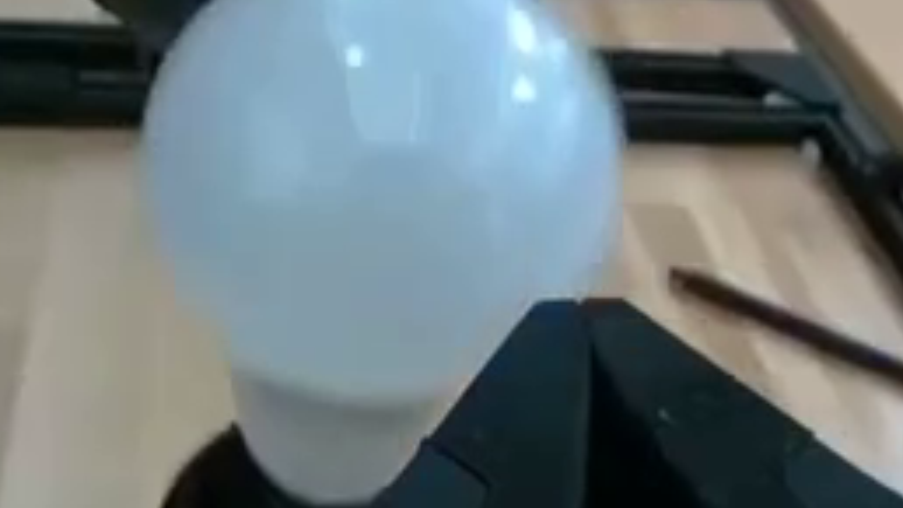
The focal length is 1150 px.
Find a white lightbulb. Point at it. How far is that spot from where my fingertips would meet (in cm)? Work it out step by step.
Where the fingertips would meet: at (616, 350), depth: about 10.9 cm
White lightbulb: at (383, 113), depth: about 12.1 cm
Forward = object depth - fingertip depth = 12.1 - 10.9 = 1.2 cm
Right of the fingertips: about -2.4 cm
Down from the fingertips: about -2.3 cm
Straight-line distance = sqrt(forward^2 + right^2 + down^2) = sqrt(1.2^2 + (-2.4)^2 + (-2.3)^2) = 3.5 cm
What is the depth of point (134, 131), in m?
0.576
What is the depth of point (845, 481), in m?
0.069
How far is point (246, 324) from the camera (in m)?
0.129
